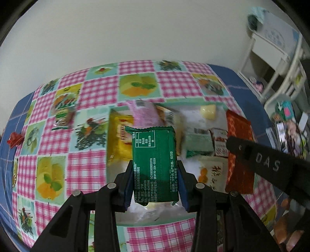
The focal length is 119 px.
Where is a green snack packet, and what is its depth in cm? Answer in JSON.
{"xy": [155, 161], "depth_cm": 10.2}
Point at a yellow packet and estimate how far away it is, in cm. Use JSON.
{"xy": [120, 139], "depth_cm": 19.6}
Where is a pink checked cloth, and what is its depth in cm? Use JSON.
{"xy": [93, 91], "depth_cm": 31.1}
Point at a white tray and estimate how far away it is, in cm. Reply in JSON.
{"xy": [193, 165], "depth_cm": 20.6}
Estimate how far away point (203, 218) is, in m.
0.046
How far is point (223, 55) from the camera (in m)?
0.413
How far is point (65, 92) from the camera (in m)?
0.309
